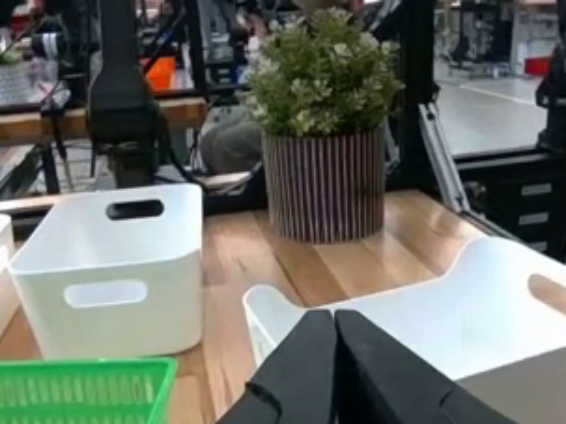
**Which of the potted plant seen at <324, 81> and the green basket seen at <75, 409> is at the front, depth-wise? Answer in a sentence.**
Of the potted plant seen at <324, 81> and the green basket seen at <75, 409>, the one in front from the camera's view is the green basket.

